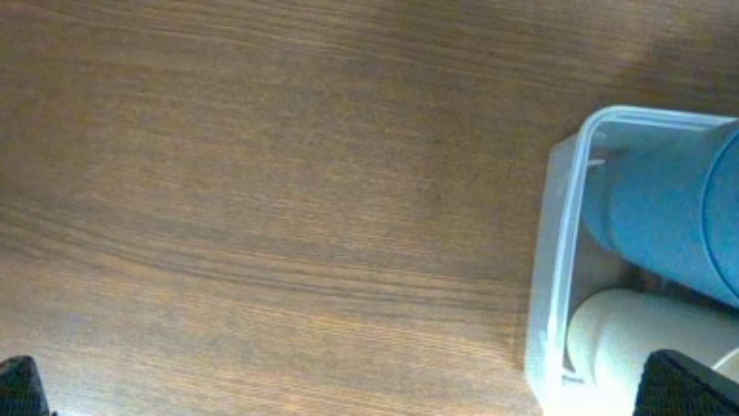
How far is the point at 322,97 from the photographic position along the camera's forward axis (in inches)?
16.52

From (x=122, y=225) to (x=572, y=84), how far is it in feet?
1.060

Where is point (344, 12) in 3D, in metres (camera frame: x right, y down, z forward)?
(-0.017, -0.136, 0.419)

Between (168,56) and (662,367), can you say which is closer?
(662,367)

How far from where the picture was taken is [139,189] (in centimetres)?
42.1

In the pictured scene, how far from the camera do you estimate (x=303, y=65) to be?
42.0 centimetres

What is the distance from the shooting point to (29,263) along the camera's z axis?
1.386 feet

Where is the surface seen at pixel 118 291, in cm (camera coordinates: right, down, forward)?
(-17.3, 5.7, 42.2)

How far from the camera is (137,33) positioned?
420mm

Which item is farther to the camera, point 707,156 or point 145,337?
point 145,337

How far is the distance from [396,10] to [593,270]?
22.0 cm

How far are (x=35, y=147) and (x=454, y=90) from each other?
29.5 centimetres

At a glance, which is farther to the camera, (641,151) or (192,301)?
(192,301)

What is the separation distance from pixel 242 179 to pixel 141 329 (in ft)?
0.406

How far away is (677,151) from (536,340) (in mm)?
169

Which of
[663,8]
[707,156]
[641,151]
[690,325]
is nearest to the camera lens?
[707,156]

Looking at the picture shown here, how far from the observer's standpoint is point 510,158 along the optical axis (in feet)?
1.376

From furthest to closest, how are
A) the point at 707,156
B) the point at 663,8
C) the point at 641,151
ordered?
the point at 663,8
the point at 641,151
the point at 707,156

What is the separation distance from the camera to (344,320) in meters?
0.421

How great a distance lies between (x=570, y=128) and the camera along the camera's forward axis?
0.419m

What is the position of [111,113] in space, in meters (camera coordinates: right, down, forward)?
(-0.180, -0.066, 0.421)

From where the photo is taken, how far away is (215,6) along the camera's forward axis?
0.420 m

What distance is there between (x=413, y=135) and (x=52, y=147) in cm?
25.2
